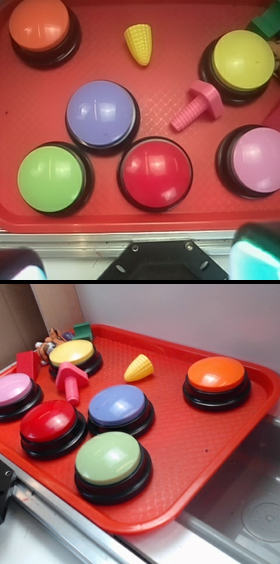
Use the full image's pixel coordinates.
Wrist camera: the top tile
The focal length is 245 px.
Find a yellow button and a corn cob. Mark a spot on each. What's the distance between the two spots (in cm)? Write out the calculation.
Yellow button: at (242, 60), depth ≈ 26.3 cm
Corn cob: at (139, 43), depth ≈ 27.6 cm
Difference in the image plane ≈ 11.7 cm
Depth difference = 27.6 - 26.3 = 1.3 cm
Distance = √(difference in the image plane² + depth difference²) = √(11.7² + 1.3²) = 11.8 cm
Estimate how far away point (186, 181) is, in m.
0.273
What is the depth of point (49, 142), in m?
0.287
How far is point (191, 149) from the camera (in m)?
0.295
